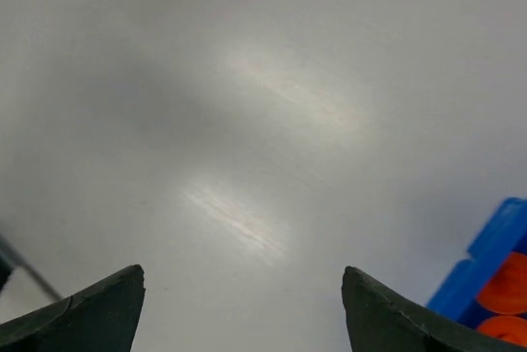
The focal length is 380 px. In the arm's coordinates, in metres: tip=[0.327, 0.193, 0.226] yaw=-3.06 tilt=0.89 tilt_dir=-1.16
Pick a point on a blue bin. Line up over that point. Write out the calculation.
Blue bin: at (510, 225)
Going straight down, the gripper lands at: (337, 236)
Gap right in the image: about 0.118 m
Gap up in the image: about 0.016 m
Image right, in the arm's axes = (cos(yaw), sin(yaw)) = (cos(-3.06), sin(-3.06)) = (-0.997, -0.082)
Image up, in the arm's axes = (-sin(yaw), cos(yaw)) = (0.082, -0.997)
Move = gap right * image right + gap up * image up = 0.118 * (-0.997, -0.082) + 0.016 * (0.082, -0.997) = (-0.116, -0.026) m
New position = tip + move = (0.327, 0.193) + (-0.116, -0.026) = (0.211, 0.167) m
Distance to move = sqrt((-0.116)^2 + (-0.026)^2) = 0.119 m
Already lined up (within 0.02 m)? 0.119 >= 0.02, so no
